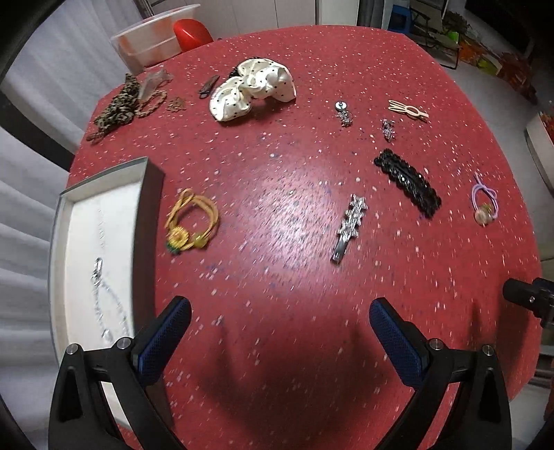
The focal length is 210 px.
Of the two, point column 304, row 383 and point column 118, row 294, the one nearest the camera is point column 304, row 383.
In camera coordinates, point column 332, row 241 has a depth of 0.174 metres.
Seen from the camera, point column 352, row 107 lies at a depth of 0.207 metres.
